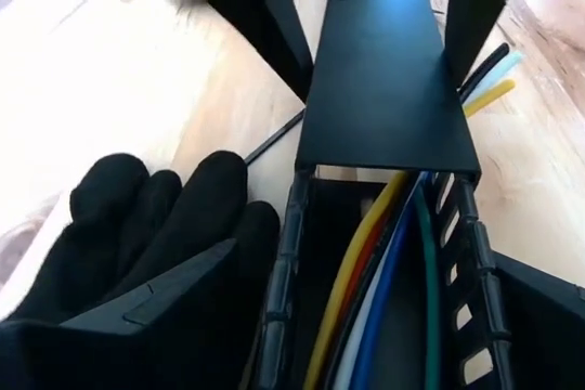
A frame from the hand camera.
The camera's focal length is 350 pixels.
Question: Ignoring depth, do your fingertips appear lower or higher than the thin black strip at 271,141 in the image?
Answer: In the image, the fingertips appear lower than the thin black strip at 271,141.

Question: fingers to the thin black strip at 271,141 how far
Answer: 8.6 centimetres, roughly.

